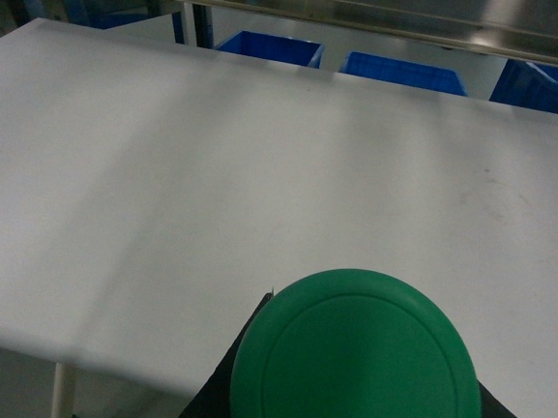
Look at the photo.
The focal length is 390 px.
The point at x=256, y=123 appears at a camera distance of 19.3 inches.
Taking depth into account, the point at x=484, y=416 and the point at x=310, y=120 are 18.3 inches apart.
From the viewpoint of this photo, the point at x=404, y=348 is 2.4 inches away.
The distance separating the point at x=404, y=348 and the point at x=324, y=91 is roughly 20.9 inches.
